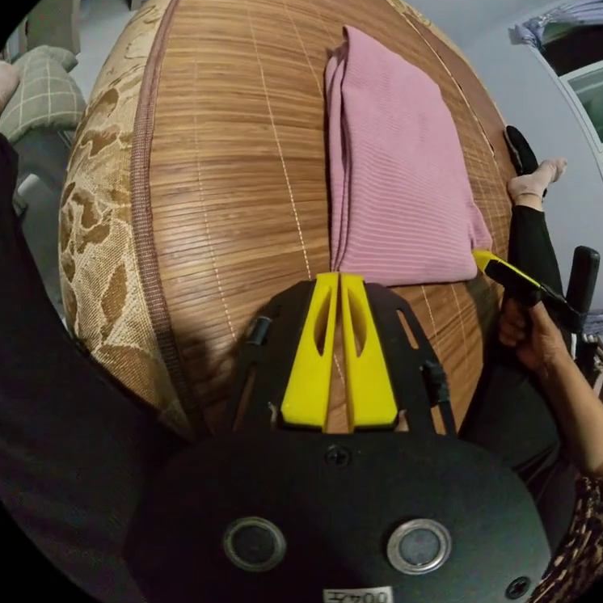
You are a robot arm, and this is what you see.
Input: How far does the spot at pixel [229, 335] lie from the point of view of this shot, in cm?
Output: 15.3
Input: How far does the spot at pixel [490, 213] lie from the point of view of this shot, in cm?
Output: 36.5
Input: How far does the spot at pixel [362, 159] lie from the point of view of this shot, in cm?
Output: 18.0
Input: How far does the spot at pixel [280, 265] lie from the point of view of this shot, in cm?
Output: 17.1
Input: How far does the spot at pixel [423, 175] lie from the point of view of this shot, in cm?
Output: 21.9
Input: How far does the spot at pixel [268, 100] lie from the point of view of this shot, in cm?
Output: 16.7
